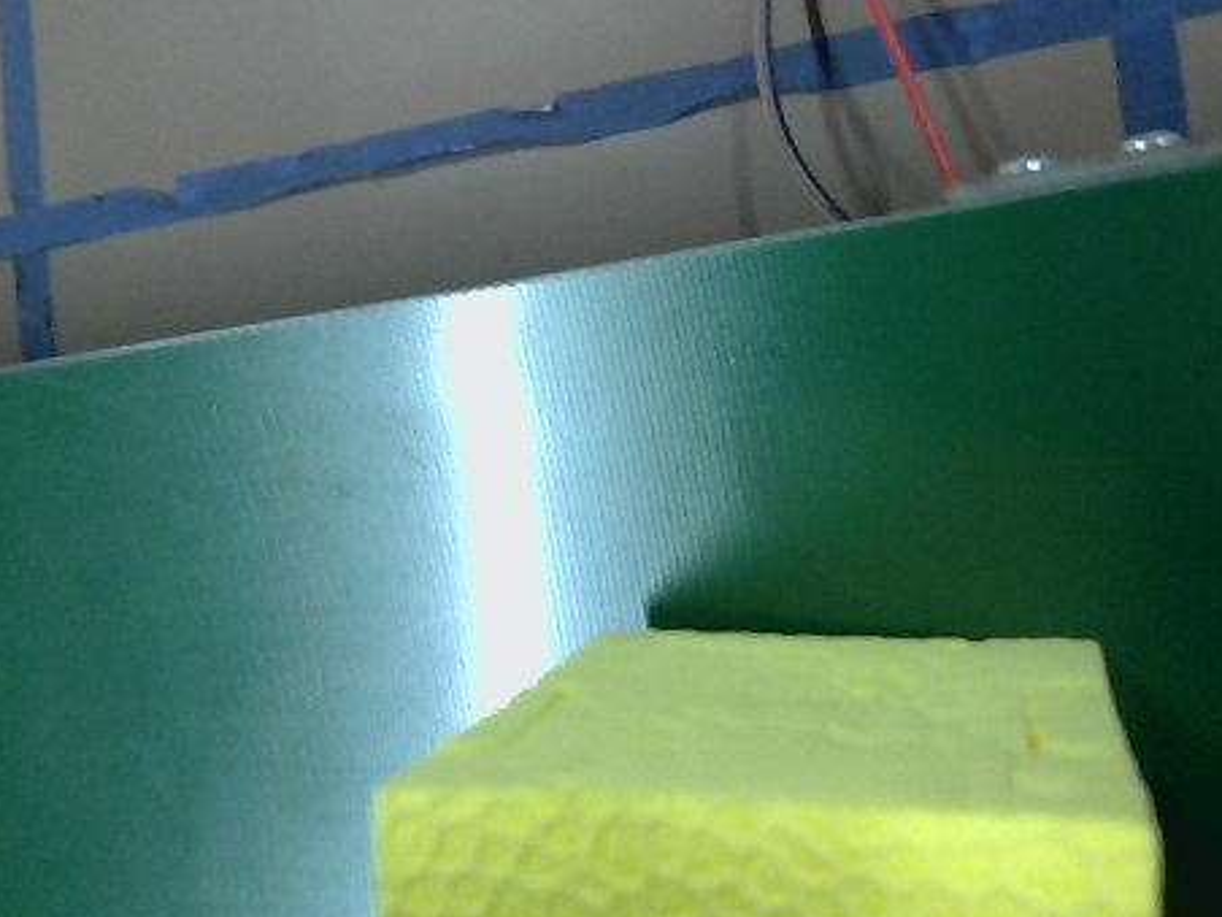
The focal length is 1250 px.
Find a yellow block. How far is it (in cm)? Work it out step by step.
Position in the image: (734, 834)
Edges: (377, 834), (1155, 834)
Span in pixels = 1155 - 377 = 778 px
Real span ≈ 6.2 cm
Distance = focal length * real span / span in pixels = 1250 * 6.2 / 778 = 10.0 cm
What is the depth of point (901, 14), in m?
0.22
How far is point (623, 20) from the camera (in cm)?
23.2
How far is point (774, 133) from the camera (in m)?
0.23
